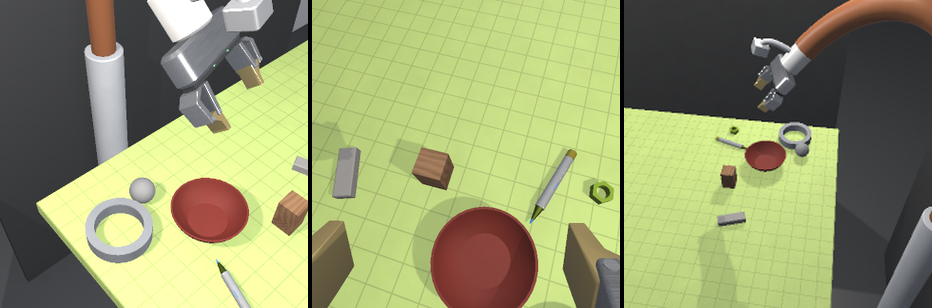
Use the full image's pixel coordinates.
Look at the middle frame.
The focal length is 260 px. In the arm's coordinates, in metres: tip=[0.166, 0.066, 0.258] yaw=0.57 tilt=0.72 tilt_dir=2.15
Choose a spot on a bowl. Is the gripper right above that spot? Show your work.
Bowl: at (484, 260)
Spot straight below the gripper: (479, 249)
Error right in the picture ≈ 0.006 m
Error up in the picture ≈ -0.013 m
Picture right, in the arm's axes = (cos(yaw), sin(yaw)) = (cos(0.57), sin(0.57)) = (0.842, 0.540)
Picture up, in the arm's axes = (-sin(yaw), cos(yaw)) = (-0.540, 0.842)
Move = error right × picture right + error up × picture up = 0.006 × (0.842, 0.540) + (-0.013) × (-0.540, 0.842) = (0.012, -0.008) m
Goal = tip + move = (0.166, 0.066) + (0.012, -0.008) = (0.178, 0.058) m
Distance to move = √(0.012² + (-0.008)²) = 0.014 m
Lined up (within 0.02 m)? 0.014 < 0.02, so yes
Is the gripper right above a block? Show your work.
Block: at (433, 168)
Spot straight below the gripper: (479, 249)
Error right in the picture ≈ -0.055 m
Error up in the picture ≈ 0.091 m
Picture right, in the arm's axes = (cos(yaw), sin(yaw)) = (cos(0.57), sin(0.57)) = (0.842, 0.540)
Picture up, in the arm's axes = (-sin(yaw), cos(yaw)) = (-0.540, 0.842)
Move = error right × picture right + error up × picture up = -0.055 × (0.842, 0.540) + 0.091 × (-0.540, 0.842) = (-0.095, 0.047) m
Goal = tip + move = (0.166, 0.066) + (-0.095, 0.047) = (0.071, 0.113) m
Distance to move = √((-0.095)² + 0.047²) = 0.106 m
Lined up (within 0.02 m)? 0.106 ≥ 0.02, so no
